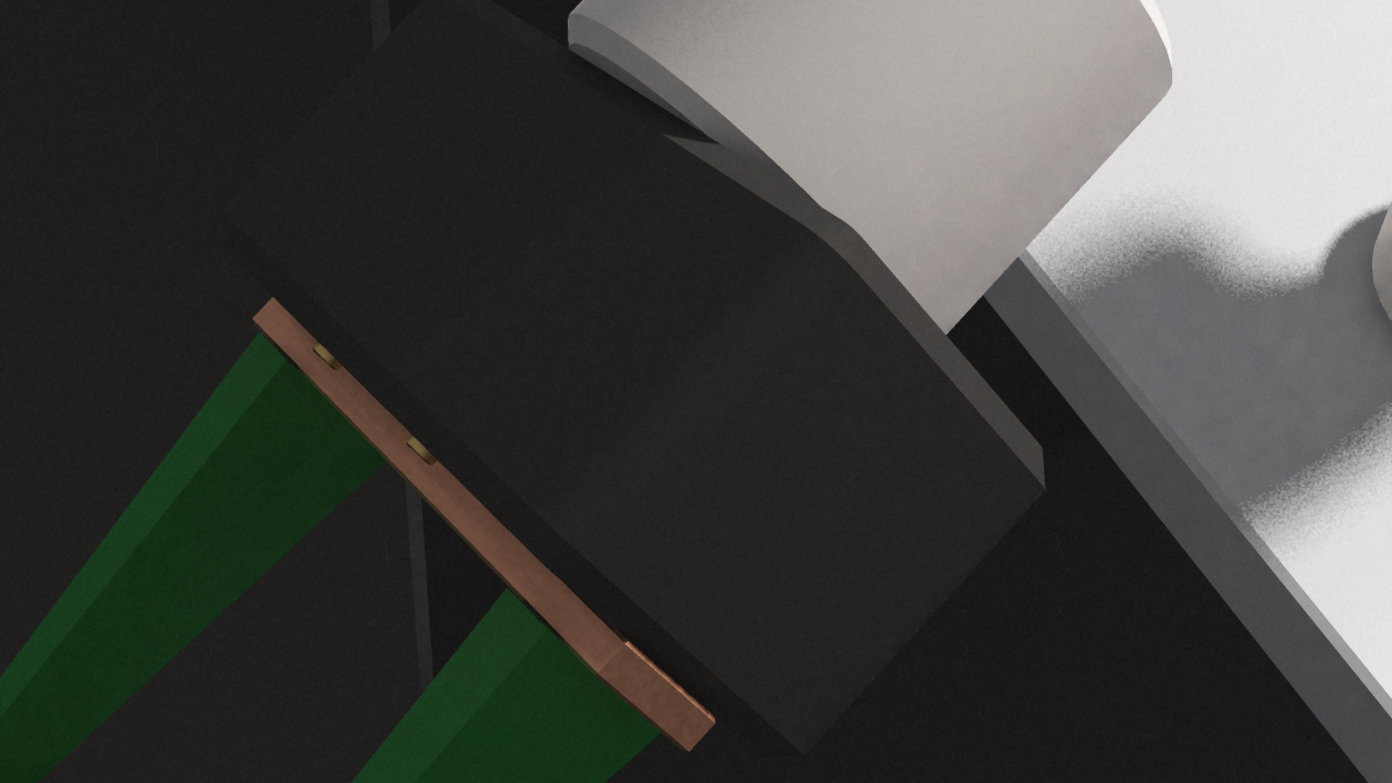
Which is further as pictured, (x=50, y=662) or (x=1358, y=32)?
(x=1358, y=32)

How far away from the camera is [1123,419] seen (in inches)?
25.10

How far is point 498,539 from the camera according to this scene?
35.0cm

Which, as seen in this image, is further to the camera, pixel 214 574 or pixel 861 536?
pixel 214 574

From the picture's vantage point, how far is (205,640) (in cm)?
149.7

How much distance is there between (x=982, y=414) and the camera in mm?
338

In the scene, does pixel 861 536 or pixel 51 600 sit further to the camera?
pixel 51 600

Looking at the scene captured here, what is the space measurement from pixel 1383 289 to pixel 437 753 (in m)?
0.378

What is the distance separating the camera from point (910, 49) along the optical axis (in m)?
0.347

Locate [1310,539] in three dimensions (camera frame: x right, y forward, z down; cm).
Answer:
(14.3, 60.4, 3.4)

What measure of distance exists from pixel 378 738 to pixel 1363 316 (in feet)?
2.997

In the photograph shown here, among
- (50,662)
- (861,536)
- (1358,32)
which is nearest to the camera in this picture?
(861,536)

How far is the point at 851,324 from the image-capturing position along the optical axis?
12.63 inches

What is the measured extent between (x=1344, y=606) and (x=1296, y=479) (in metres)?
0.036

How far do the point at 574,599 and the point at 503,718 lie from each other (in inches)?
0.70

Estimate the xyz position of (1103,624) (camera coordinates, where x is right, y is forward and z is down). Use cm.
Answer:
(24.1, 153.3, 13.8)

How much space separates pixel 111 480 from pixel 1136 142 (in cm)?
100.8

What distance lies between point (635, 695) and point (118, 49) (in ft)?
5.026

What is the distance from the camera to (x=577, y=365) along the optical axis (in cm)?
32.9

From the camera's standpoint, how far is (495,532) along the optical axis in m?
0.351

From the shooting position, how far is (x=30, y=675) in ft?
1.314

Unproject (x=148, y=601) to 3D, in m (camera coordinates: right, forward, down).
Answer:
(-0.086, 0.405, 0.033)

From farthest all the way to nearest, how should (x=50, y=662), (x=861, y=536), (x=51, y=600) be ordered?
(x=51, y=600) > (x=50, y=662) > (x=861, y=536)
